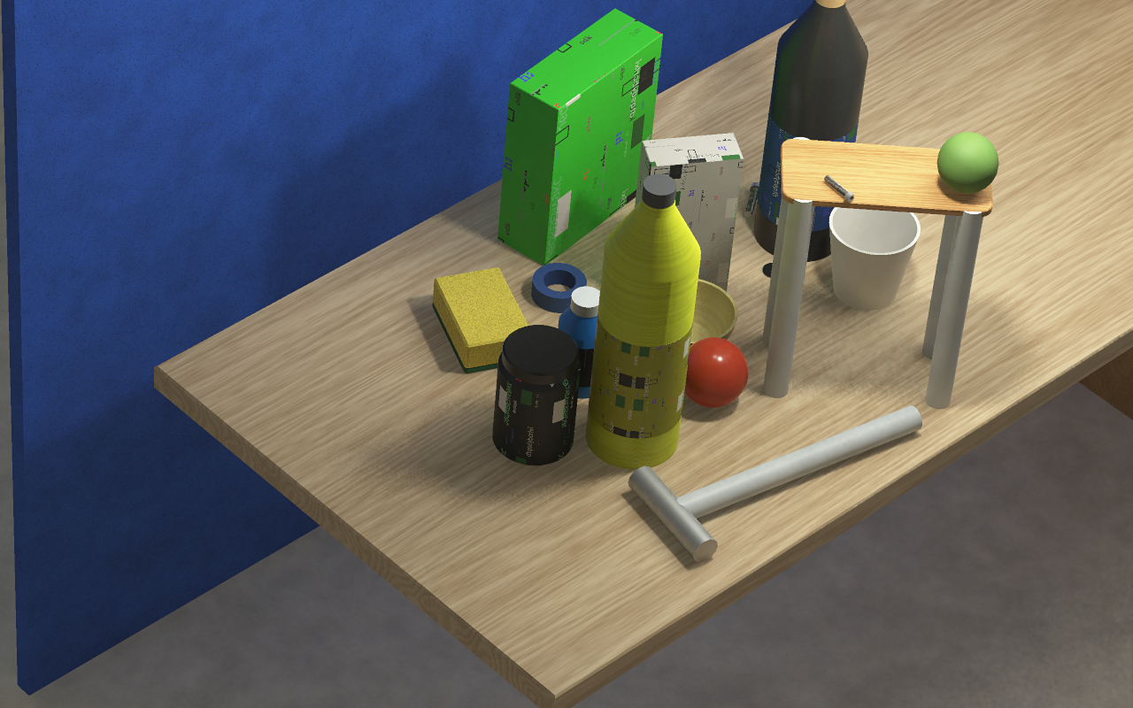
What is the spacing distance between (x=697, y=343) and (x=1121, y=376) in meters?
1.08

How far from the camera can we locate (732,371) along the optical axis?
13.082ft

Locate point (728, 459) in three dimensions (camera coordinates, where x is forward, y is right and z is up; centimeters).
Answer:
(397.6, 15.2, -10.0)

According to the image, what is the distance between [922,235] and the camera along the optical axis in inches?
166.92

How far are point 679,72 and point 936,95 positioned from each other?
0.43m

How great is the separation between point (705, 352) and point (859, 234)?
26.6 cm

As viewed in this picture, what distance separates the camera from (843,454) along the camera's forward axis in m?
3.97

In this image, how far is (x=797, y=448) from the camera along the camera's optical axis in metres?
4.00

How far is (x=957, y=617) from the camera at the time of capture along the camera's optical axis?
4.70 meters

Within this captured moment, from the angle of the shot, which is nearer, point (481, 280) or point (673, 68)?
point (481, 280)

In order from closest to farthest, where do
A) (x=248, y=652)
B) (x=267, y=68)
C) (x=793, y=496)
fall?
(x=793, y=496) < (x=267, y=68) < (x=248, y=652)

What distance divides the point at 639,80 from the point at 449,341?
12.69 inches

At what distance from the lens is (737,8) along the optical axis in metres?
4.77

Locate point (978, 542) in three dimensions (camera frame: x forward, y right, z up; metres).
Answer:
(4.796, 0.468, -0.213)

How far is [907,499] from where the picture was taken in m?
4.84

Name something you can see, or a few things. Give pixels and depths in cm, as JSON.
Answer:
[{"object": "box", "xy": [577, 135], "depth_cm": 408.7}]

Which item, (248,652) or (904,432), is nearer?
(904,432)

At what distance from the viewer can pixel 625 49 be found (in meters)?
4.11
